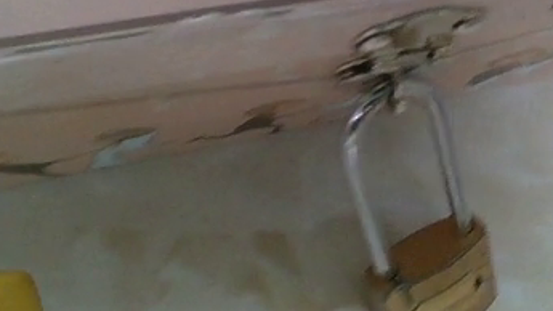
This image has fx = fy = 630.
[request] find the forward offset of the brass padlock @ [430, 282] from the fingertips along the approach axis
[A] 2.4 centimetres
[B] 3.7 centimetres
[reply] B
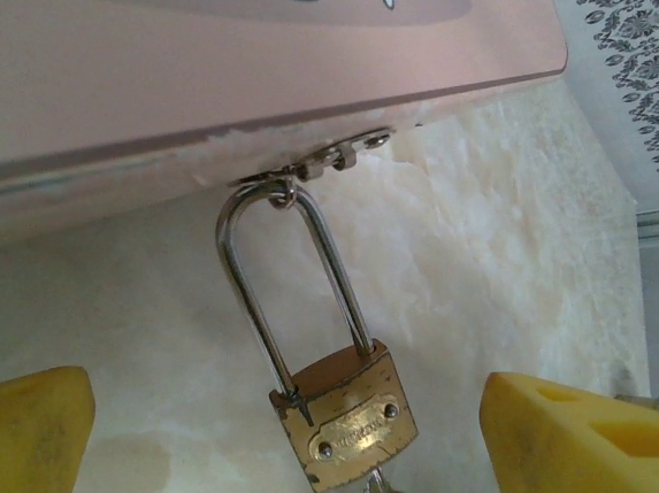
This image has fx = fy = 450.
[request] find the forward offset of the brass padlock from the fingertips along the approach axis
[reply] 0.8 centimetres
